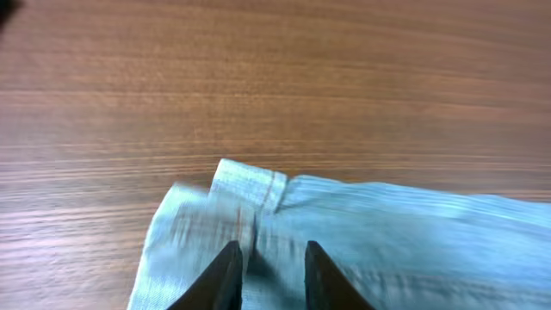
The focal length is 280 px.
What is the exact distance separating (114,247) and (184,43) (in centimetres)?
13.1

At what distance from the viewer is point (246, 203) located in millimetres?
150

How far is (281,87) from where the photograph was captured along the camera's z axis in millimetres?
185

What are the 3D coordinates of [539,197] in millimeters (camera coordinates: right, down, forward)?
(178, 28, 187)

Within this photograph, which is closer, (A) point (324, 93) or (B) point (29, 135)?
(B) point (29, 135)

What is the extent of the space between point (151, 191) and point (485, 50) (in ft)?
0.928

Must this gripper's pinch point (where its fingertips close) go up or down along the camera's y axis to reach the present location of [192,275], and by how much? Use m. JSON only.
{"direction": "down", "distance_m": 0.023}

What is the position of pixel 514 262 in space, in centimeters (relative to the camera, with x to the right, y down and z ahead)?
(14.1, 6.3, 16.4)

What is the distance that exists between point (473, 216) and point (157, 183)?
0.189m

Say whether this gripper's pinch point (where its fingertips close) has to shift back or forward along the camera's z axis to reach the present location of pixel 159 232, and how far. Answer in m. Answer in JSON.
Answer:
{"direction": "forward", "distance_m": 0.042}

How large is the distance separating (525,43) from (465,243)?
211 mm

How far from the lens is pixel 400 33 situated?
22.6 centimetres

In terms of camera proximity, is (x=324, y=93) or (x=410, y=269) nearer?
(x=410, y=269)

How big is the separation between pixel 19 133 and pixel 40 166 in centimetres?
2.3

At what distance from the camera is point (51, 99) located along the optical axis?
6.09 inches

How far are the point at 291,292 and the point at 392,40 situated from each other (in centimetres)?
20.0

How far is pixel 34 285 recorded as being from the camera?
12.1 cm

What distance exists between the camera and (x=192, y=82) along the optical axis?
175 millimetres

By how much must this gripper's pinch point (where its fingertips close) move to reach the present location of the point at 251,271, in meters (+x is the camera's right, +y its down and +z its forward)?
(-0.011, 0.023, 0.041)

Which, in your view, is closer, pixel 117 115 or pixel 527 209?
pixel 117 115

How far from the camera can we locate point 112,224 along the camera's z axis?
13.6 centimetres

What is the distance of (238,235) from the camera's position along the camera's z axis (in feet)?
0.464

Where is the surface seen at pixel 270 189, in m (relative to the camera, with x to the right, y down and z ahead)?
(-0.003, 0.018, 0.155)

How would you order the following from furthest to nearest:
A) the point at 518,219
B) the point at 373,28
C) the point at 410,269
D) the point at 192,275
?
1. the point at 373,28
2. the point at 518,219
3. the point at 410,269
4. the point at 192,275

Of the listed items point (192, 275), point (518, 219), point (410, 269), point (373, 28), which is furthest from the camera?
point (373, 28)

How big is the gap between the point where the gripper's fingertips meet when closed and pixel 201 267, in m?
0.054

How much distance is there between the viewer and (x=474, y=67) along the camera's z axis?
8.92 inches
